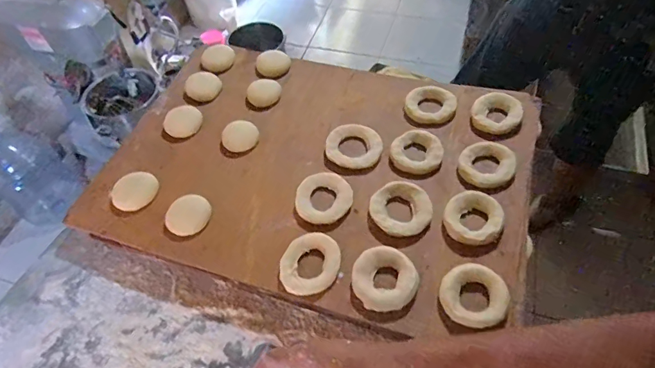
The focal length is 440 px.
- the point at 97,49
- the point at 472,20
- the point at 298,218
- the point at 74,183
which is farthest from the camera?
the point at 74,183

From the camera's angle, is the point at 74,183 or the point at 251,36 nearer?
the point at 74,183

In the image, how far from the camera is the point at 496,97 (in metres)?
0.66

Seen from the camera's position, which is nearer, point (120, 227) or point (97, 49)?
point (120, 227)

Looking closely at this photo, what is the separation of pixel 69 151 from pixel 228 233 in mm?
1578

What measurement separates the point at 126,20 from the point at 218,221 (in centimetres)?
179.5

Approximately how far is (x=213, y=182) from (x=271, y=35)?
5.670 ft

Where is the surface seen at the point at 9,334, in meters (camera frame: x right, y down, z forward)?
(-0.403, 0.192, 0.560)

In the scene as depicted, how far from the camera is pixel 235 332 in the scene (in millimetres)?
551

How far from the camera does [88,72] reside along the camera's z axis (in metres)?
1.78

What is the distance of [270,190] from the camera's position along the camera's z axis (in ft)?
2.12

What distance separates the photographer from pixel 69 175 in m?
1.86

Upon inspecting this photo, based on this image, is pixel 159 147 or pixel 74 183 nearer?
pixel 159 147

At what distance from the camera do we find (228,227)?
621 millimetres

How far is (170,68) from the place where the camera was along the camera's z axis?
2.19m

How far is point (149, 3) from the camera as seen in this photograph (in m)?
2.02

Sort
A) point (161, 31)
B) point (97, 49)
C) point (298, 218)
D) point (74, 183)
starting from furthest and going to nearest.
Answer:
point (161, 31) > point (74, 183) > point (97, 49) > point (298, 218)

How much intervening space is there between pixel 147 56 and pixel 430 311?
6.646 feet

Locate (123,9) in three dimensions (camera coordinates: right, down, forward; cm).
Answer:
(-92.0, -79.0, 199.1)

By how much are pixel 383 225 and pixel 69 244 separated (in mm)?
454

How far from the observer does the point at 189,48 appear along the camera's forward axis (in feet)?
7.29

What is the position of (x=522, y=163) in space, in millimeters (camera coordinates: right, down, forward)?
(269, -28, 609)

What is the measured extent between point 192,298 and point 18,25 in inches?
61.83
